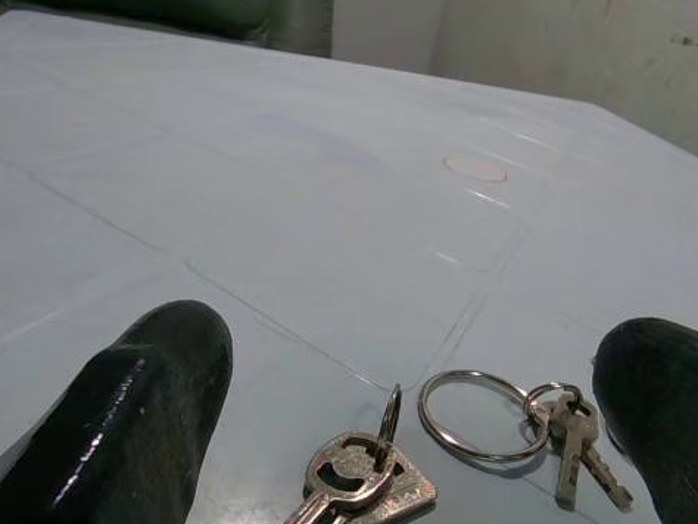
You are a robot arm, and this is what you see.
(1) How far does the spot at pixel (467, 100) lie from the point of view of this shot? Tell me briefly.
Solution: From where the picture was taken, the spot at pixel (467, 100) is about 74.0 centimeters away.
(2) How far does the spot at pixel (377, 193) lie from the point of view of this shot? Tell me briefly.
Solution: From where the picture was taken, the spot at pixel (377, 193) is about 36.7 centimeters away.
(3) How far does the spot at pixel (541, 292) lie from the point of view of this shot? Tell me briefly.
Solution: From where the picture was taken, the spot at pixel (541, 292) is about 28.5 centimeters away.
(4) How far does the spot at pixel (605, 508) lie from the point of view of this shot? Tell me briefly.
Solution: From where the picture was taken, the spot at pixel (605, 508) is about 16.3 centimeters away.
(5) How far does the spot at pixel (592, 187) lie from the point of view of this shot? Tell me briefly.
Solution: From where the picture was taken, the spot at pixel (592, 187) is about 48.1 centimeters away.
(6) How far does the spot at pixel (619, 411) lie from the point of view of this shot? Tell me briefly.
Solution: From where the picture was taken, the spot at pixel (619, 411) is about 9.5 centimeters away.
